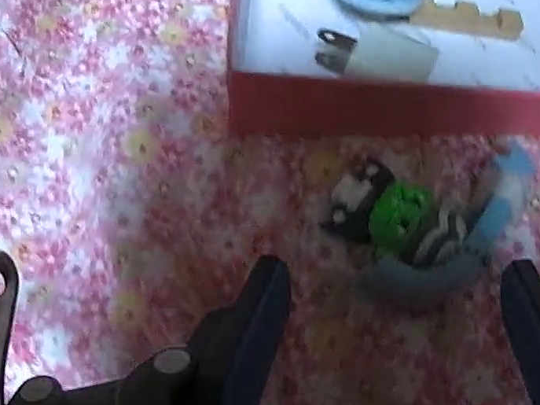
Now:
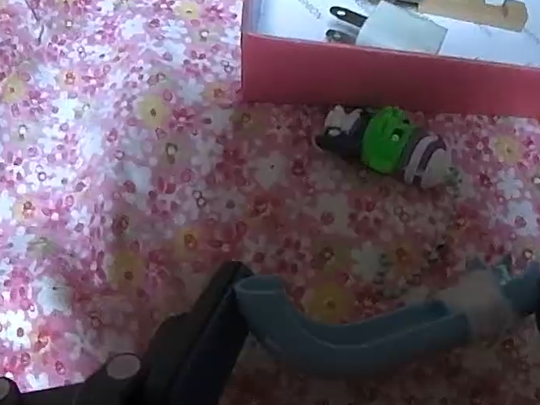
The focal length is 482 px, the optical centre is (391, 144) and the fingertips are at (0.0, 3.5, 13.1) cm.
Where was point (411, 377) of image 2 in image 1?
out of view
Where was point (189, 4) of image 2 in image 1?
[174, 27]
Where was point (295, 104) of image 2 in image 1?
[286, 135]
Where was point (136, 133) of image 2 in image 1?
[126, 171]
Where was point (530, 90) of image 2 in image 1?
[528, 110]
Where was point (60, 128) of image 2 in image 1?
[51, 167]
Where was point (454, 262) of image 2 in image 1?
[453, 293]
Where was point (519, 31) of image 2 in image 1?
[514, 41]
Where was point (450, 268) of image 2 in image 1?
[449, 300]
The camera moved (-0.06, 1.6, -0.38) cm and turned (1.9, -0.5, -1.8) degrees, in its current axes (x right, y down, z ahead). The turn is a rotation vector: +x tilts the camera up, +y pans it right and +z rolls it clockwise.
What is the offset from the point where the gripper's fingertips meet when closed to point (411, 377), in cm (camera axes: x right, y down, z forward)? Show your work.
Match in image 1: out of view, so can't triangulate
Estimated depth ≈ 13.0 cm
Right of the camera ≈ 0.6 cm
Down from the camera ≈ 6.8 cm
Offset = (right, down, depth) − fingertips = (0.6, 6.8, 13.0) − (0.0, 3.5, 13.1) = (0.6, 3.3, -0.1) cm
Between the fingers? no
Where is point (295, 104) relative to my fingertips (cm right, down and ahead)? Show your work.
Match in image 1: (286, 135)
Lens distortion: small
With the camera's turn undone = (286, 135) rotated by (-1.9, 0.5, 1.8) degrees = (290, 148)
Shift in y = 148 − 104 = 44 px
Pixels from centre = 148 − 144 = 4 px
Depth = (focal length × move down − pixels from centre × move ahead) ÷ shift = (482 × 1.6 − 4 × (-0.38)) ÷ 44 = (771.2 − (-1.52)) ÷ 44 = 772.72 ÷ 44 = 17.6 cm
Right of the camera = (x − centre x) × depth ÷ focal length = (295 − 391) × 17.6 ÷ 482 = -3.5 cm
Down from the camera = (y − centre y) × depth ÷ focal length = (104 − 144) × 17.6 ÷ 482 = -1.5 cm
Offset = (right, down, depth) − fingertips = (-3.5, -1.5, 17.6) − (0.0, 3.5, 13.1) = (-3.5, -5.0, 4.5) cm
Between the fingers? no
